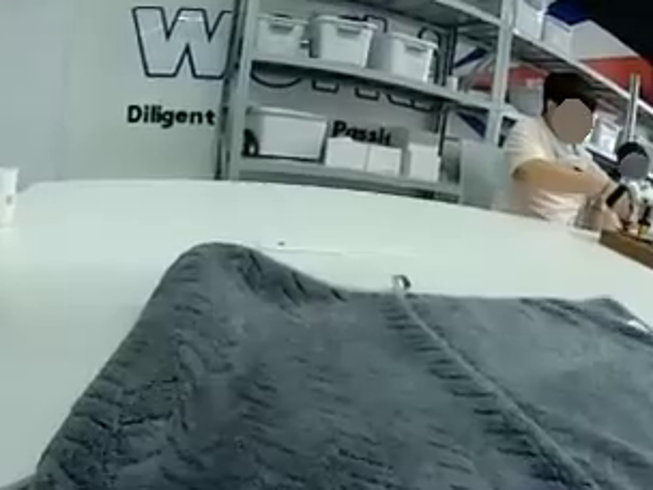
**I want to know how far the white table @ (82,246) is from the camera. Roughly is fine.**
50 cm

**Range to the point at (583,16)? Roughly is fine.**
350 cm

**Distance of the white table @ (82,246) relative to the grey towel @ (340,460)? Roughly is fine.**
43 cm

**How much distance lies between the point at (364,26) and the point at (78,20), point to point? Roughly is fine.**
163 cm

**What's the distance to the point at (93,97) from the camera position? Roughly is fine.**
236 cm

**What's the camera depth reading for the grey towel @ (340,460)? Roughly is fine.**
21 cm

**For this image, determine the depth of the point at (490,24). Roughly is fine.**
256 cm

**Calculate the distance from the point at (263,153) to the point at (490,24). Roughly is fine.**
169 cm

